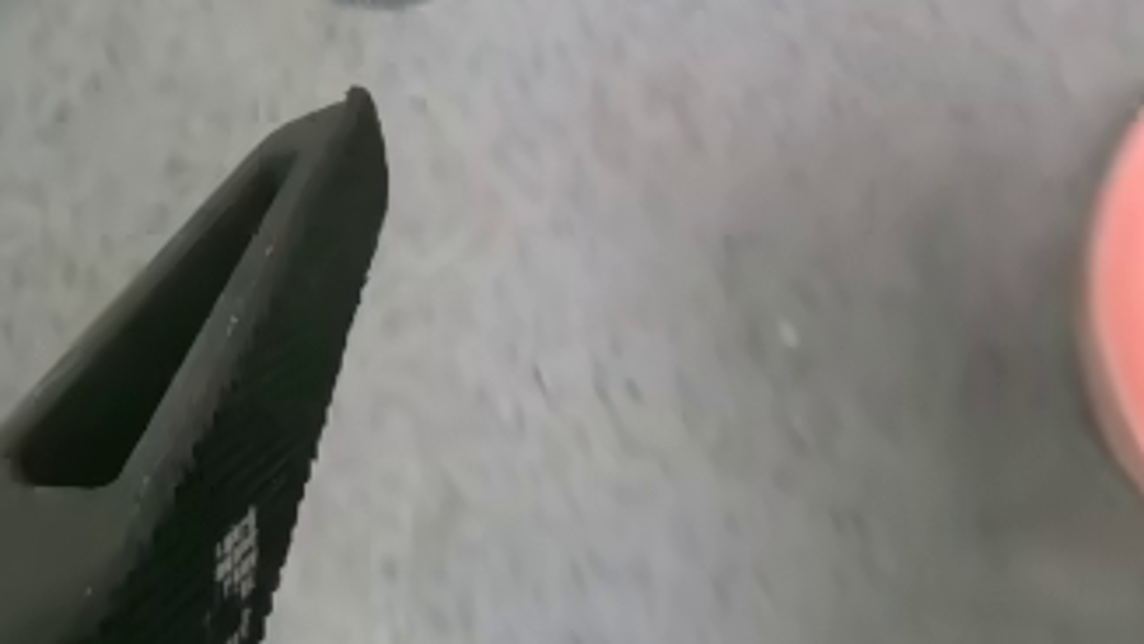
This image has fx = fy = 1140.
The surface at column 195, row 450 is 0.246 m above the table.
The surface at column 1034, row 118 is 0.000 m above the table.
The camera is 0.325 m above the table.
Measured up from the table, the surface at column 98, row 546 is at 0.252 m.
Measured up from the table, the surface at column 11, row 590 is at 0.254 m.
